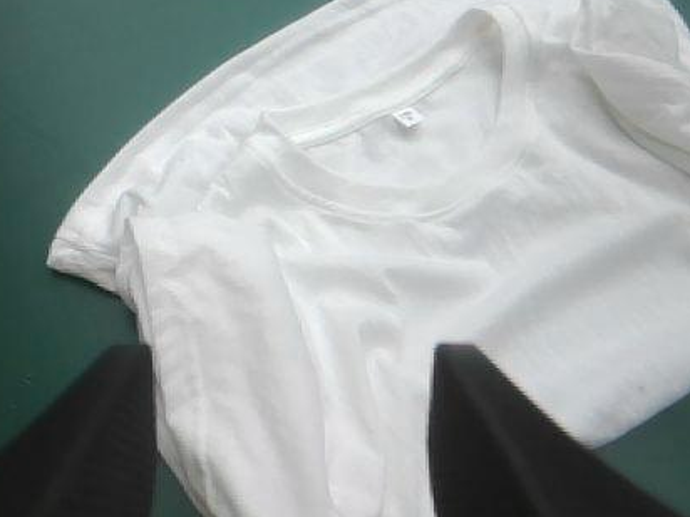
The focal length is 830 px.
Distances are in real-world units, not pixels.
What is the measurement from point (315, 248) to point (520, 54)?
0.604 ft

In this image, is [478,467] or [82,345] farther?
[82,345]

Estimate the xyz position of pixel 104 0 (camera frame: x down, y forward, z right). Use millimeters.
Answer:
(-168, 521, -157)

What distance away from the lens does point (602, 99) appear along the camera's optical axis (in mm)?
525

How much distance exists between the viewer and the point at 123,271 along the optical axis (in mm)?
438

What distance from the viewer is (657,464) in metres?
0.45

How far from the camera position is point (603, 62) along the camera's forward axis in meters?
0.53

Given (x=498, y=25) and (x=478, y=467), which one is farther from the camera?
(x=498, y=25)

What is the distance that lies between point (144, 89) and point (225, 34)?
65mm

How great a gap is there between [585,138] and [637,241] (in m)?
0.07

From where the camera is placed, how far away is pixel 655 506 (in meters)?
0.08

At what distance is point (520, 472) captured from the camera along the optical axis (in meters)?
0.09

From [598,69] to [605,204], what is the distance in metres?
0.09

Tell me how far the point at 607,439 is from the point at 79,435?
0.40m

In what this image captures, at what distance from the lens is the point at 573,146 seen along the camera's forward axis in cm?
51.2

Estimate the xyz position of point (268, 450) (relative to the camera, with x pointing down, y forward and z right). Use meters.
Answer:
(0.093, 0.411, -0.037)

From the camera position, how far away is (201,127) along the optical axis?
485 mm

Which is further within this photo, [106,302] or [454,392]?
[106,302]

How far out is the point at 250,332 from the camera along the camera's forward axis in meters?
0.43

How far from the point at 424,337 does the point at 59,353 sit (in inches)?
7.64

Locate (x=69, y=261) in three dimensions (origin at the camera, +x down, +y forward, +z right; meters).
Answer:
(0.002, 0.447, -0.150)
